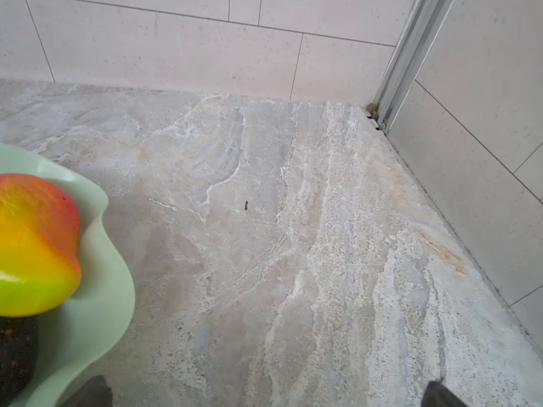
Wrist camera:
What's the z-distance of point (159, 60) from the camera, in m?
0.380 m.
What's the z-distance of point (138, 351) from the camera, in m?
0.169 m.
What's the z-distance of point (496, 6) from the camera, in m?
0.314 m.
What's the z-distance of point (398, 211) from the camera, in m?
0.295 m.
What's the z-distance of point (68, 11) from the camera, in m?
0.336 m.
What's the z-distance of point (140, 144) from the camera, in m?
0.299 m.
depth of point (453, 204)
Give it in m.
0.361 m.
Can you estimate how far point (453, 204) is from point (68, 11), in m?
0.495 m.
